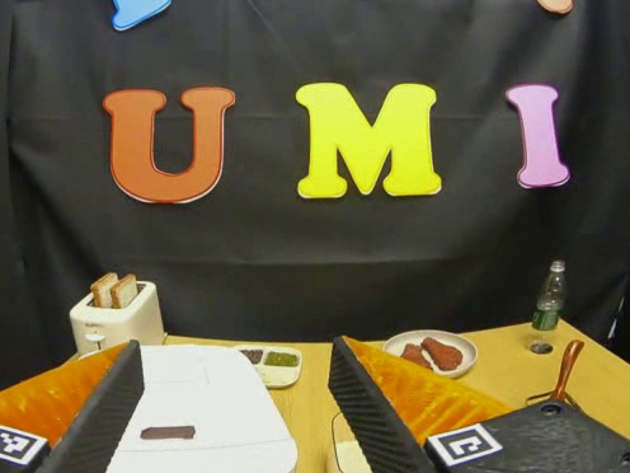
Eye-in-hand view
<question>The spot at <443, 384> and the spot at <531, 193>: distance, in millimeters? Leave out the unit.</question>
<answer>995</answer>
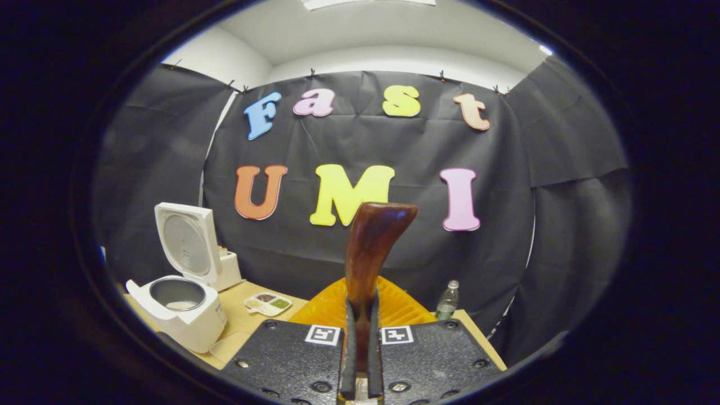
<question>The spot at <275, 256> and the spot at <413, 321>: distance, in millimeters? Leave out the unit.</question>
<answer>794</answer>
